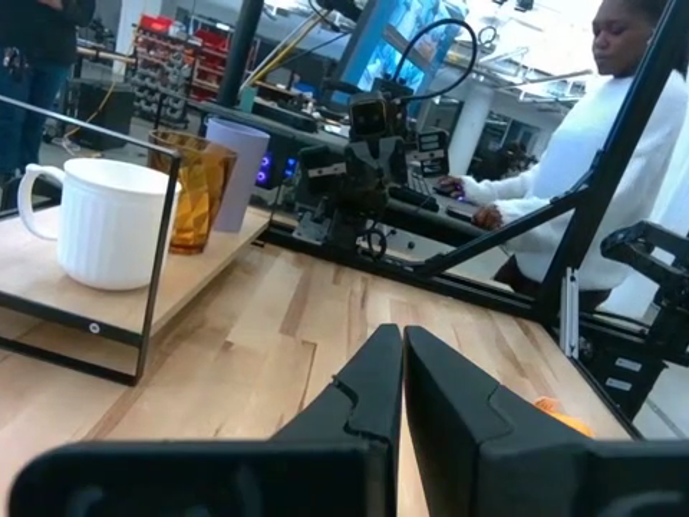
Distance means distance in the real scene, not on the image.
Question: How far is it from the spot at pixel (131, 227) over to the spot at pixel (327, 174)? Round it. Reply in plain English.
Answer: Looks like 17 inches.

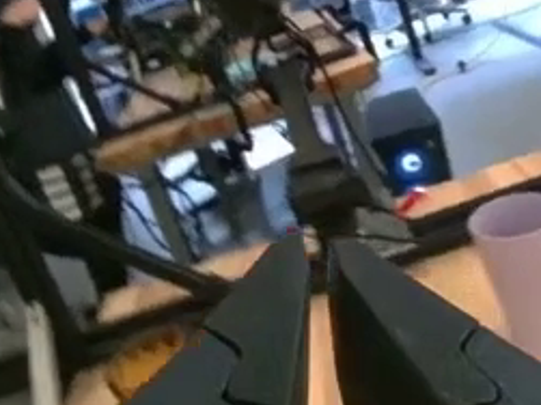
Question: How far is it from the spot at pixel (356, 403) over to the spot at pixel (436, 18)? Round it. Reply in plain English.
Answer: Looks like 200 inches.

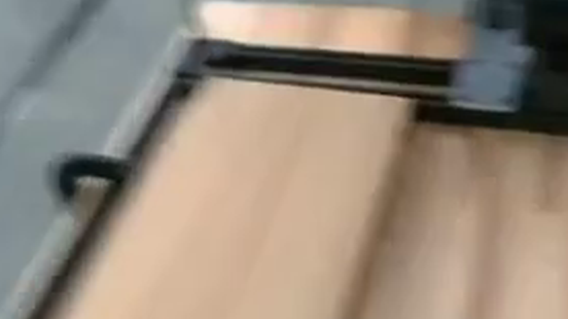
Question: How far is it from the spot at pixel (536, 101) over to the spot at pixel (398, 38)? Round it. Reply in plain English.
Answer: Looks like 7 inches.

